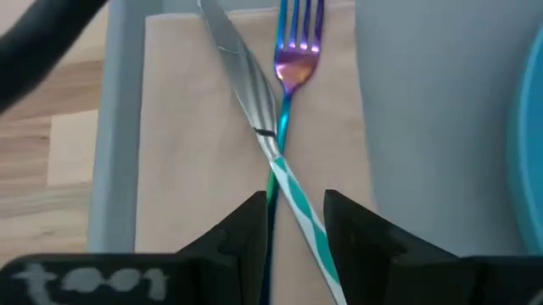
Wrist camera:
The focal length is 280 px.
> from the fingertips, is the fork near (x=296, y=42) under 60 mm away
no
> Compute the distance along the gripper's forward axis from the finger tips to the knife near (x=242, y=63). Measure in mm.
approx. 59 mm
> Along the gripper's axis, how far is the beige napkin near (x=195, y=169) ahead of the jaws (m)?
approx. 0.037 m
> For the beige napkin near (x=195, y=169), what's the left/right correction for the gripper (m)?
0.051 m to the left
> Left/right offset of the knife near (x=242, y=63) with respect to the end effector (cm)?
2.7 cm to the left
